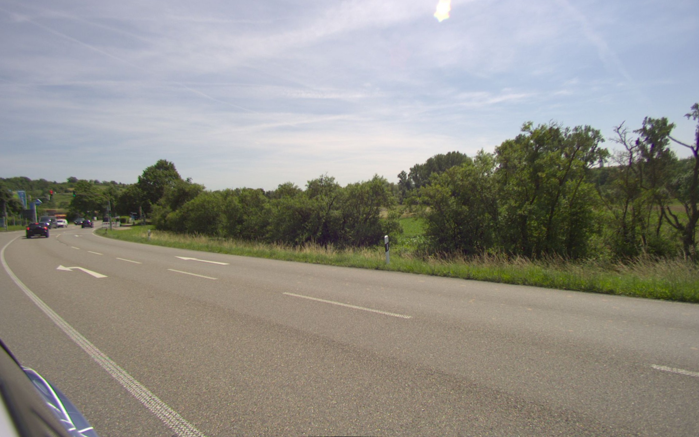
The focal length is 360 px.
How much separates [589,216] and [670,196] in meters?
2.79

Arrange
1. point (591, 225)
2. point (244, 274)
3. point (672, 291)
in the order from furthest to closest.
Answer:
point (591, 225), point (244, 274), point (672, 291)

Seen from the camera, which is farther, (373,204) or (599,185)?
(373,204)

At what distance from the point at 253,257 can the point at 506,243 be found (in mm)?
10934

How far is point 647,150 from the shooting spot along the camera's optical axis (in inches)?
489

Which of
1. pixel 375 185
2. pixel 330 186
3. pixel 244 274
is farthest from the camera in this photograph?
pixel 330 186

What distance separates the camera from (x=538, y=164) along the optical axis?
15313 millimetres

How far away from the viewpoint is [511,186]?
1838cm

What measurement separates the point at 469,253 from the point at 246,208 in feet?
68.2

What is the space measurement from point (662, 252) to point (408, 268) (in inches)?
365

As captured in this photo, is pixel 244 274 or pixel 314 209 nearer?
pixel 244 274

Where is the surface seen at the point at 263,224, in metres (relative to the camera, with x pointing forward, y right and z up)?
(29.26, -6.55, -0.61)

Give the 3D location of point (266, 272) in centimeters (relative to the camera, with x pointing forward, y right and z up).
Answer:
(1099, -235, -161)

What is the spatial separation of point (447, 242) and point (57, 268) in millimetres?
15962

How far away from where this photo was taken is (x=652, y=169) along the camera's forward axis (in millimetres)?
12483

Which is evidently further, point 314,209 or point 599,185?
point 314,209

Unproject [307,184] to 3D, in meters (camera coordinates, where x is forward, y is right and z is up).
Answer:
(25.02, -2.51, 2.17)

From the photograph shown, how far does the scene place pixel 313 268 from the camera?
1191 centimetres

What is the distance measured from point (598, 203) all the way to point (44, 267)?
20943 mm

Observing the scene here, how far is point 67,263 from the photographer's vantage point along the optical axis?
47.3 feet

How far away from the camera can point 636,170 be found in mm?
14338

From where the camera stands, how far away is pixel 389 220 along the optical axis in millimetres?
23780

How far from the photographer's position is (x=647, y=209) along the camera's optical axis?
40.0ft
